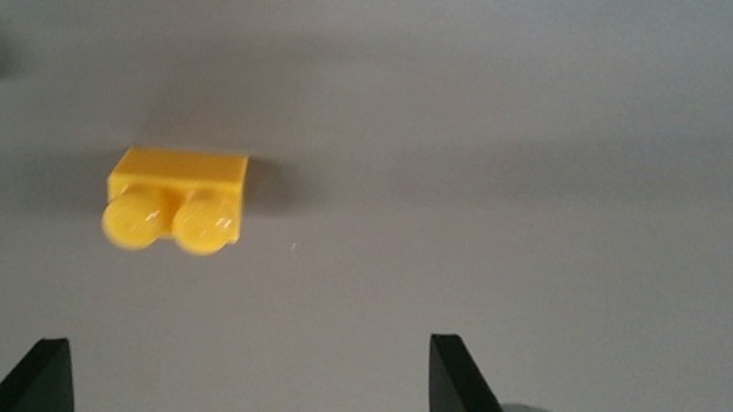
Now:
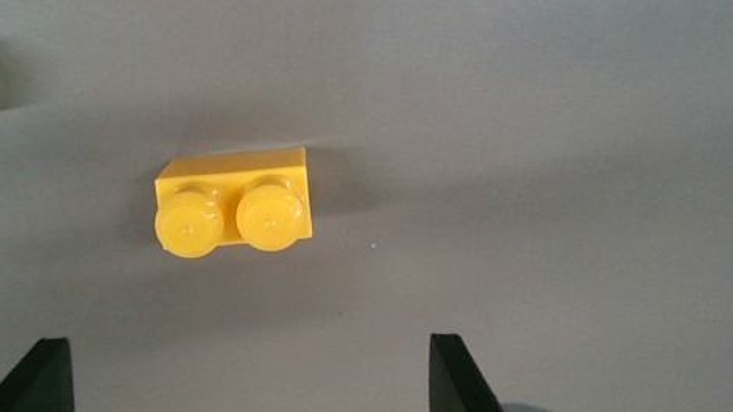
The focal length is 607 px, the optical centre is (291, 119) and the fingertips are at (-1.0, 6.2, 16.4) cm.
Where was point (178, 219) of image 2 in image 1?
[123, 217]
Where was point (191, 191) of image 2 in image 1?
[138, 192]
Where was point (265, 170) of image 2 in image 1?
[206, 182]
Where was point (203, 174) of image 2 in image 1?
[152, 174]
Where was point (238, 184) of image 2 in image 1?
[181, 188]
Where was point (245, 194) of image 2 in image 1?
[184, 203]
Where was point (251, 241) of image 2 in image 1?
[185, 243]
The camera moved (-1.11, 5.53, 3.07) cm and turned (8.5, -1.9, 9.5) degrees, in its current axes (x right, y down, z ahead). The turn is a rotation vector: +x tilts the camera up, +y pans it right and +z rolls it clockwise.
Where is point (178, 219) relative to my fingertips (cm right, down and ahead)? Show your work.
Same point in image 1: (123, 217)
Lens distortion: small
Corrected for the turn = (123, 217) rotated by (-8.5, 1.9, -9.5) degrees = (165, 337)
Disparity in y = 337 − 219 = 118 px
Pixels from centre = 337 − 119 = 218 px
Depth = (focal length × move down − pixels from centre × move ahead) ÷ disparity = (607 × 5.53 − 218 × 3.07) ÷ 118 = (3356.71 − 669.26) ÷ 118 = 2687.45 ÷ 118 = 22.8 cm
Right of the camera = (x − centre x) × depth ÷ focal length = (178 − 291) × 22.8 ÷ 607 = -4.2 cm
Down from the camera = (y − centre y) × depth ÷ focal length = (219 − 119) × 22.8 ÷ 607 = 3.8 cm
Offset = (right, down, depth) − fingertips = (-4.2, 3.8, 22.8) − (-1.0, 6.2, 16.4) = (-3.2, -2.4, 6.4) cm
Would closing now pinch that exact spot? no
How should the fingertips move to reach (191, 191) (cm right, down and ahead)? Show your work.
Same point in image 1: (138, 192)
Lens distortion: small
Corrected for the turn = (138, 192) rotated by (-8.5, 1.9, -9.5) degrees = (177, 308)
Disparity in y = 308 − 191 = 117 px
Pixels from centre = 308 − 119 = 189 px
Depth = (focal length × move down − pixels from centre × move ahead) ÷ disparity = (607 × 5.53 − 189 × 3.07) ÷ 117 = (3356.71 − 580.23) ÷ 117 = 2776.48 ÷ 117 = 23.7 cm
Right of the camera = (x − centre x) × depth ÷ focal length = (191 − 291) × 23.7 ÷ 607 = -3.9 cm
Down from the camera = (y − centre y) × depth ÷ focal length = (191 − 119) × 23.7 ÷ 607 = 2.8 cm
Offset = (right, down, depth) − fingertips = (-3.9, 2.8, 23.7) − (-1.0, 6.2, 16.4) = (-2.9, -3.4, 7.3) cm
Would closing now pinch that exact spot? no
